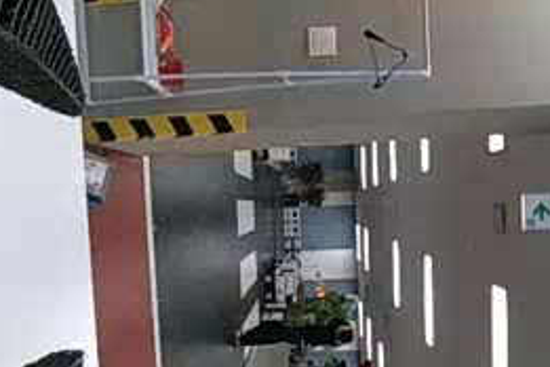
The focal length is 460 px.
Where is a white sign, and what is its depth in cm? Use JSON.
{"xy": [540, 205], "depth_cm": 285.6}
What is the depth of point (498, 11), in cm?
193.1
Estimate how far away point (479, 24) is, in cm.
194.1
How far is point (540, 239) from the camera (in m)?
3.23
